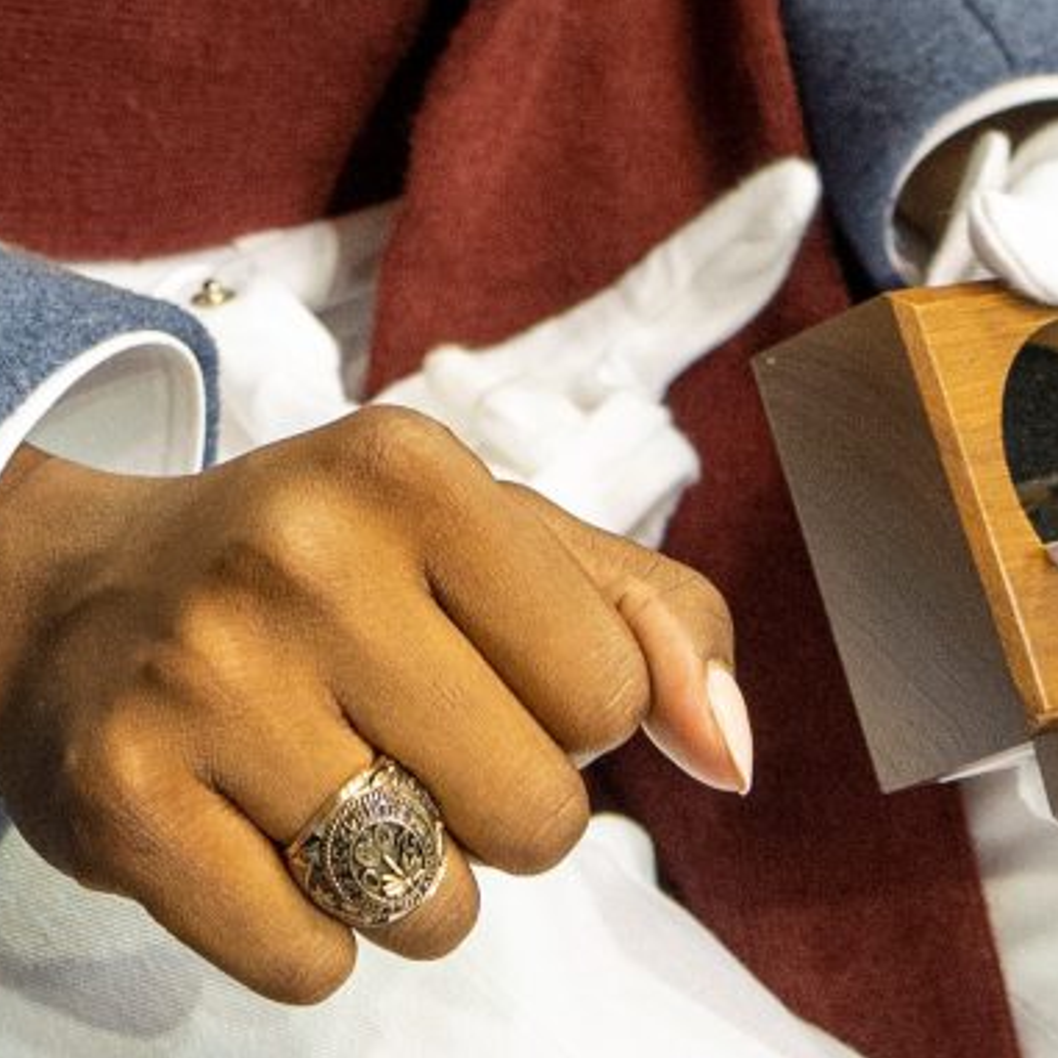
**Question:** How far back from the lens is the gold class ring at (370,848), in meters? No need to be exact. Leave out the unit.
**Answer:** 0.30

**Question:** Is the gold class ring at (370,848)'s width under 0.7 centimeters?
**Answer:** nope

